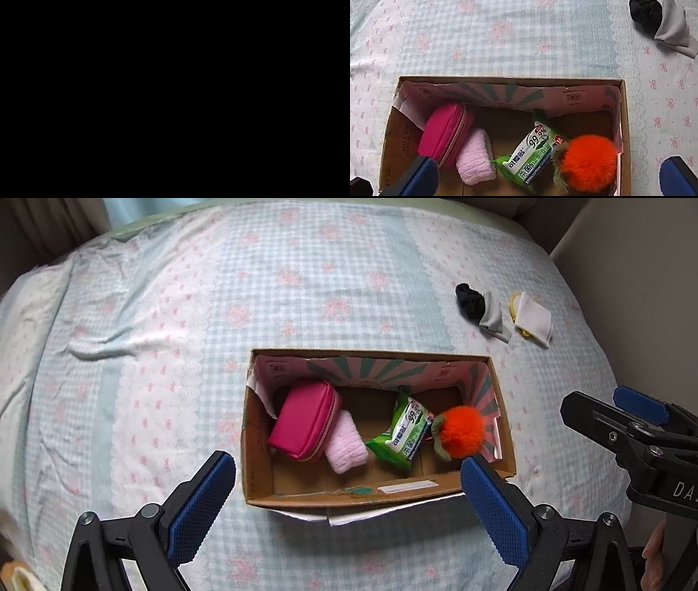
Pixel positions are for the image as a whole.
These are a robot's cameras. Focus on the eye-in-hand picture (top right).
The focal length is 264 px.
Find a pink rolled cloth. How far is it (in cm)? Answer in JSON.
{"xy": [475, 163], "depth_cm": 34.9}
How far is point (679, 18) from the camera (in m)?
0.401
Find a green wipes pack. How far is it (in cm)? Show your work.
Location: (532, 153)
Opposite edges: (511, 181), (546, 124)
Size in the image = sqrt((546 - 511)^2 + (181 - 124)^2) = 67 px
True size: about 9.2 cm
Depth = focal length * true size / size in the image = 264 * 9.2 / 67 = 36.3 cm
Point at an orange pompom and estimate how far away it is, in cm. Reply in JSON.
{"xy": [590, 163], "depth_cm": 30.2}
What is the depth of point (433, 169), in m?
0.107
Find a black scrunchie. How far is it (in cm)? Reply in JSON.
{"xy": [645, 8], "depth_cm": 40.4}
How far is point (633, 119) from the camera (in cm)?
38.2
